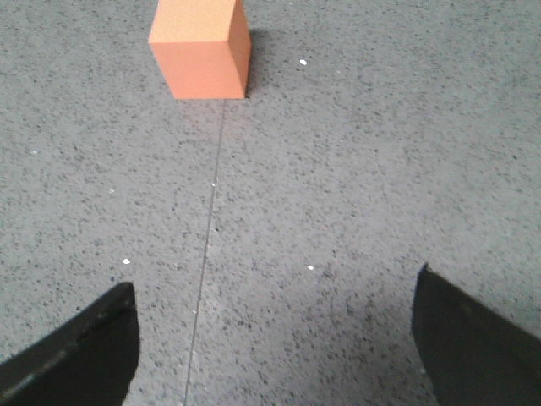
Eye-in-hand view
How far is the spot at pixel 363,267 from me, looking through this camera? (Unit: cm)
approximately 27.4 centimetres

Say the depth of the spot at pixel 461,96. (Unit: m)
approximately 0.325 metres

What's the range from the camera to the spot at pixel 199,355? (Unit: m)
approximately 0.260 metres

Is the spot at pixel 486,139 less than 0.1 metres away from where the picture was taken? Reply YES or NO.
NO

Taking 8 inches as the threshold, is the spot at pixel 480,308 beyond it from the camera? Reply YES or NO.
NO

